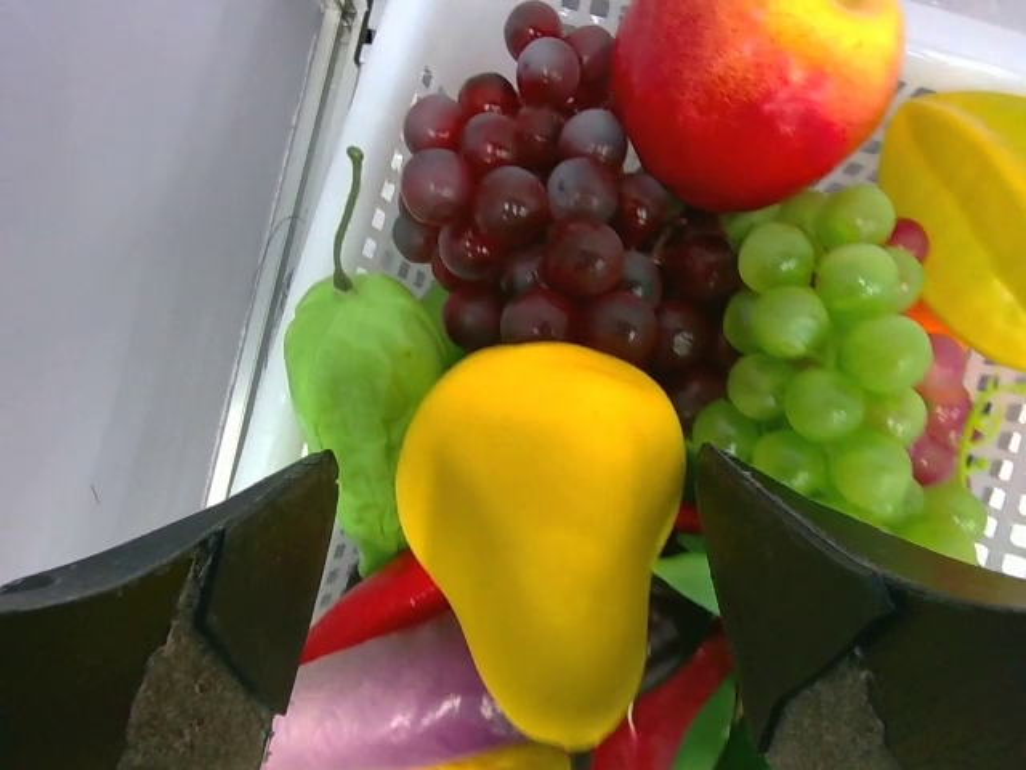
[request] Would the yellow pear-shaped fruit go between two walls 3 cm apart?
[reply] No.
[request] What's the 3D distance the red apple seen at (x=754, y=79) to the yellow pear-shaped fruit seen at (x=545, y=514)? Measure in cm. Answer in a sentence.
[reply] My estimate is 11.3 cm.
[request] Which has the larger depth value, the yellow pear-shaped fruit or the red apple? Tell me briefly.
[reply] The red apple, I'd say.
